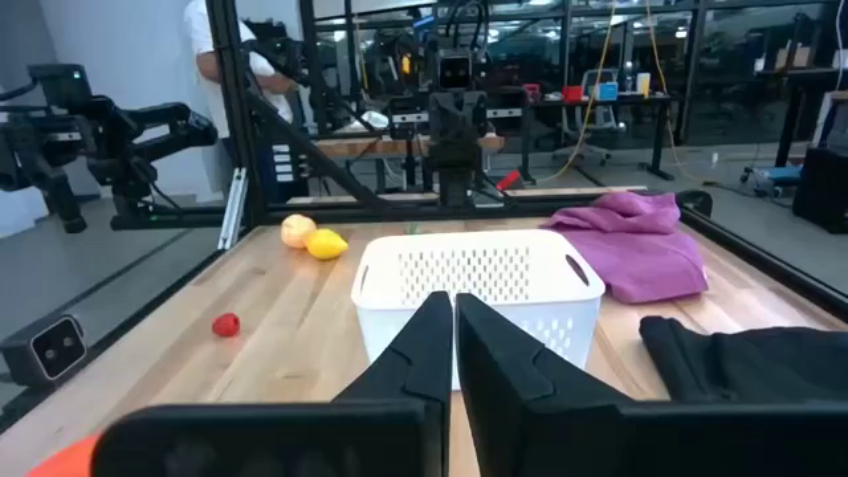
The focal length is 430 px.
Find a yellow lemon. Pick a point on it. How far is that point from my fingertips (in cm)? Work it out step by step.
Where the fingertips would meet: pixel (464, 311), depth ≈ 10.9 cm
Yellow lemon: pixel (325, 243), depth ≈ 60.9 cm
Ahead = object depth - fingertip depth = 60.9 - 10.9 = 50.0 cm
Right of the fingertips ≈ -14.7 cm
Down from the fingertips ≈ -1.1 cm
Distance = sqrt(ahead^2 + right^2 + down^2) = sqrt(50.0^2 + (-14.7)^2 + (-1.1)^2) = 52.1 cm
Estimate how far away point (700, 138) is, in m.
4.022
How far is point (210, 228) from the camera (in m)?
0.821
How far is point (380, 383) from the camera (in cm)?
6.3
